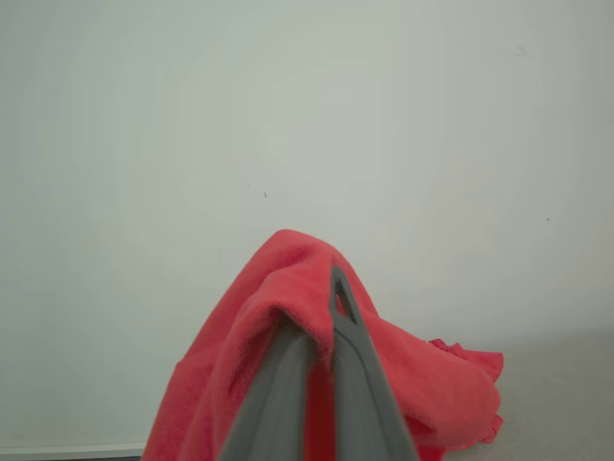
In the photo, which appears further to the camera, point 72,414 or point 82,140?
point 72,414

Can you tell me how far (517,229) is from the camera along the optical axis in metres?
0.572

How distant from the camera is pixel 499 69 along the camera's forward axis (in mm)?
506

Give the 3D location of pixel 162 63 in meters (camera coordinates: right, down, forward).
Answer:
(-0.220, -0.254, 0.497)

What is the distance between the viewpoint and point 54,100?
50.4 cm

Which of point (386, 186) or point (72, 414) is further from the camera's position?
point (72, 414)

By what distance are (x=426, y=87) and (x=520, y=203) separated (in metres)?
0.277

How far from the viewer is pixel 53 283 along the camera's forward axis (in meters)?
0.567

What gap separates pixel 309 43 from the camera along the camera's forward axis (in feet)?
1.624

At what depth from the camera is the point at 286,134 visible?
20.70 inches

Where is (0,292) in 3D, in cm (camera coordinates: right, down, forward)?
(-56.1, 11.2, 56.7)

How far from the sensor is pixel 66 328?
0.587 metres

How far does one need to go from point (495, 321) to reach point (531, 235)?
0.191m

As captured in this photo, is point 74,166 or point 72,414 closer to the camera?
point 74,166

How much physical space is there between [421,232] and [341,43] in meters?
0.340

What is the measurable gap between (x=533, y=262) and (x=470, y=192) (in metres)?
0.211

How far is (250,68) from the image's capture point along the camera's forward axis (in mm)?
502

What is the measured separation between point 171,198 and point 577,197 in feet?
2.457

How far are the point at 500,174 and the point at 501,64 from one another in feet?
0.589

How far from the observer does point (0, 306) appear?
57.2cm

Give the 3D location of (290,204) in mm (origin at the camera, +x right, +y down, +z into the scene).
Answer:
(-29, -45, 551)
